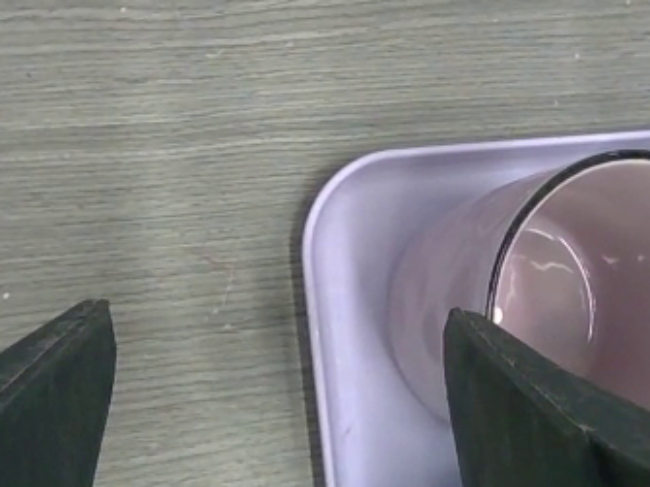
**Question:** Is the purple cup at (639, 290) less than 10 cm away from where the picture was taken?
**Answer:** No

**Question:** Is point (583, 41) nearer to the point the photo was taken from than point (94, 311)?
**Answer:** No

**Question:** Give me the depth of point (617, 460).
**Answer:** 7.6 cm

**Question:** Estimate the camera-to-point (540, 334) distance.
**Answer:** 27.2 cm

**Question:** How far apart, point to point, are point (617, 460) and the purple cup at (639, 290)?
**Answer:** 18.7 cm

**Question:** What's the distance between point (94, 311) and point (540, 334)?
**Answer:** 18.0 cm

